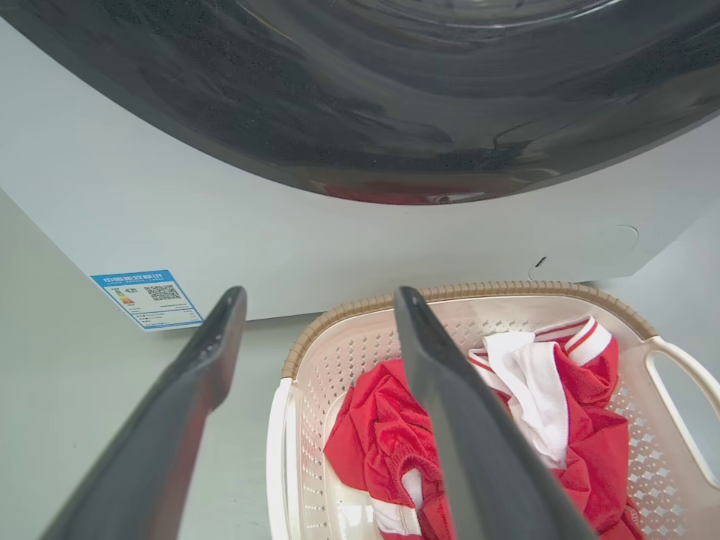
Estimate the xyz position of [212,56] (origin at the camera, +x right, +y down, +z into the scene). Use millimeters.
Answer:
(-69, -101, 167)

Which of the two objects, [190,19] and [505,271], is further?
[505,271]

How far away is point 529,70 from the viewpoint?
0.214m

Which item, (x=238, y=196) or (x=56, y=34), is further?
(x=238, y=196)

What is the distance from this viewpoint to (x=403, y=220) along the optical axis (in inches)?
12.81

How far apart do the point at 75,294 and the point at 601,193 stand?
2.105 ft

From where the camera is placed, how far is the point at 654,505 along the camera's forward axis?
0.943 feet

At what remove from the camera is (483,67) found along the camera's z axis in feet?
0.680

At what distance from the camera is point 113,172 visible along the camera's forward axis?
22.8 centimetres

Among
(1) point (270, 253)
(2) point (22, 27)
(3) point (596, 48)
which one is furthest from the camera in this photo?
(1) point (270, 253)

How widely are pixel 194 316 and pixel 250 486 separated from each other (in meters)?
0.193

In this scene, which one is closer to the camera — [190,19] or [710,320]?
[190,19]

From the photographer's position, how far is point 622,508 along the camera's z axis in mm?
278

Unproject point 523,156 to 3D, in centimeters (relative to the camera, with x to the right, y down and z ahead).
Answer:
(10.5, -7.3, 24.8)

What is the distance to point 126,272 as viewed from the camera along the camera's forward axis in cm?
31.5

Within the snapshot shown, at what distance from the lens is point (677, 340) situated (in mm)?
477

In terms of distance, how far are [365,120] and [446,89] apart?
0.047 metres

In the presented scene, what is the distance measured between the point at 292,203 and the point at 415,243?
0.433ft

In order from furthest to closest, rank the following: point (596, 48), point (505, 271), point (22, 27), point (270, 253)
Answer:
point (505, 271)
point (270, 253)
point (596, 48)
point (22, 27)

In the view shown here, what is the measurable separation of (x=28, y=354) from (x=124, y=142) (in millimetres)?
398

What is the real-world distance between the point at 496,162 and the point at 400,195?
64 mm

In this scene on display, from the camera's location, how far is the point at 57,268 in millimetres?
490

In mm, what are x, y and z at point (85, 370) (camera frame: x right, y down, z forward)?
(-343, 125, 408)
